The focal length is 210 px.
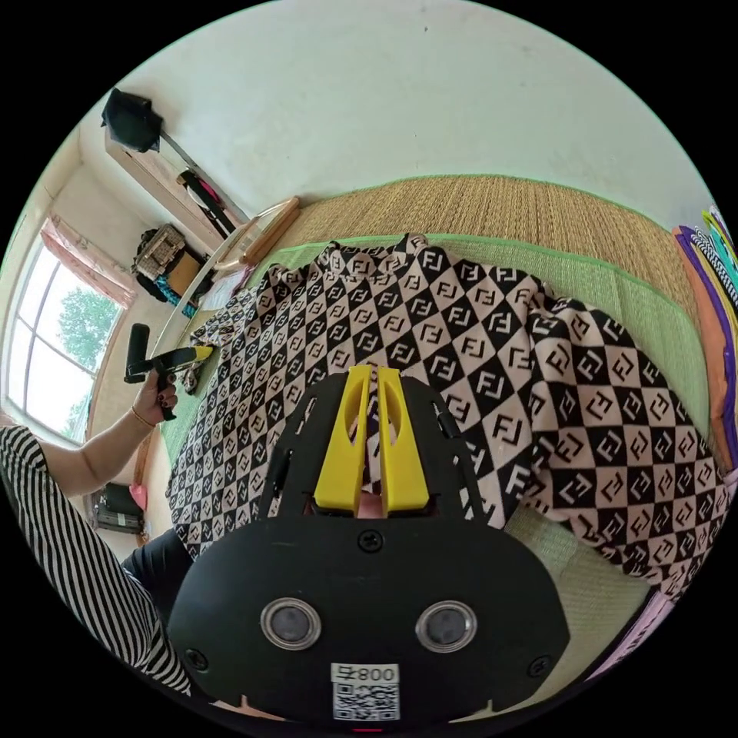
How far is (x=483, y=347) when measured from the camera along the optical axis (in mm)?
238

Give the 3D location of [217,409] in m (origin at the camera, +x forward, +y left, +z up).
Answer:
(0.418, 0.354, -0.075)

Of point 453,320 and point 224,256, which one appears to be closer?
point 453,320

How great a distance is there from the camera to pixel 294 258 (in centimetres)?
55.2

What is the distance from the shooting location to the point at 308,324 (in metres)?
0.384

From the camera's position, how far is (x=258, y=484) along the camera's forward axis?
294mm

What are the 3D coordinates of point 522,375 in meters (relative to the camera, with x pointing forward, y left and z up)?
(0.199, -0.164, 0.001)

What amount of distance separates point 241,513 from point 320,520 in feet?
1.255

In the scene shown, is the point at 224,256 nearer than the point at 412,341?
No

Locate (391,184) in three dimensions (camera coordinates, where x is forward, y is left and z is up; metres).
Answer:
(0.514, -0.064, 0.602)

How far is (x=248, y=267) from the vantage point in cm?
67.5

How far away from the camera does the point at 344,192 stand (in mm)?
628

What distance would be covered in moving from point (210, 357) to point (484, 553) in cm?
74.6

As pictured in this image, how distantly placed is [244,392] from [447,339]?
0.389m

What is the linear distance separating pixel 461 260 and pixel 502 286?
0.077m

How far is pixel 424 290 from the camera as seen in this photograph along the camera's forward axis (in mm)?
308

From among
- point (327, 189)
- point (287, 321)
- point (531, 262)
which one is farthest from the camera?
point (327, 189)

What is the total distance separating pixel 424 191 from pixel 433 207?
113mm

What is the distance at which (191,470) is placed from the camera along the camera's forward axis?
391mm

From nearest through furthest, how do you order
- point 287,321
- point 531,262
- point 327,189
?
point 531,262 → point 287,321 → point 327,189

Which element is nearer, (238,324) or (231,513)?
(231,513)

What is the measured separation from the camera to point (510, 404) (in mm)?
194

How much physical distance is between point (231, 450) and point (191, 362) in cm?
32.8
